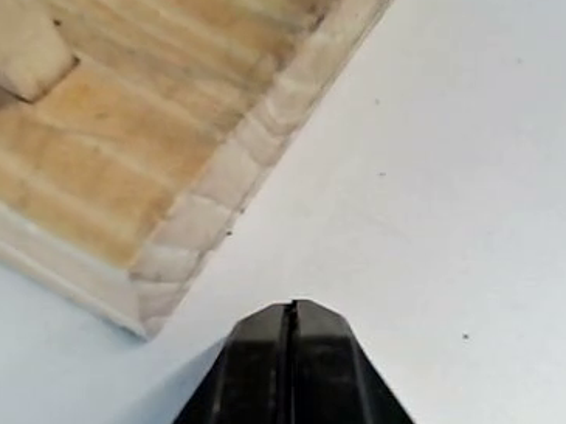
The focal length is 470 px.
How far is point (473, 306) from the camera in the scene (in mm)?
103

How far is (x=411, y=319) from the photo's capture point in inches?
3.98

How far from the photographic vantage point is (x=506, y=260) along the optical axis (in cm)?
10.8

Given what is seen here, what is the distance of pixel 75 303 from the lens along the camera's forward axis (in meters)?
0.102

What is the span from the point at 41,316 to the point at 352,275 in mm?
68

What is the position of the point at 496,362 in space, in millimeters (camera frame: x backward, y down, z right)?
(-96, 32, 46)

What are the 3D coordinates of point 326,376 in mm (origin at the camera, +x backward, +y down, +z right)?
(-67, 24, 6)

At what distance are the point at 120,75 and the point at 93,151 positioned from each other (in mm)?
19

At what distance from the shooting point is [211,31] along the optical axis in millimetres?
109

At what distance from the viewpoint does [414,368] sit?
9.6 cm

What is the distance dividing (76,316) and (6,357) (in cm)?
1.5

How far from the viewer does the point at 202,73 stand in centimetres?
10.2

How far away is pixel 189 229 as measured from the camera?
0.094 meters

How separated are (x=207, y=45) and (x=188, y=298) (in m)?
0.055

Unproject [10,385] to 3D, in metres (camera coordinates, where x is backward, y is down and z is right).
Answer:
(-0.094, 0.035, -0.055)

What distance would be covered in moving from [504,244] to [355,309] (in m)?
0.040

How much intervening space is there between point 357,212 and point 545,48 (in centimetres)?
7.8

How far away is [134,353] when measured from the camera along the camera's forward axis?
9.7 cm
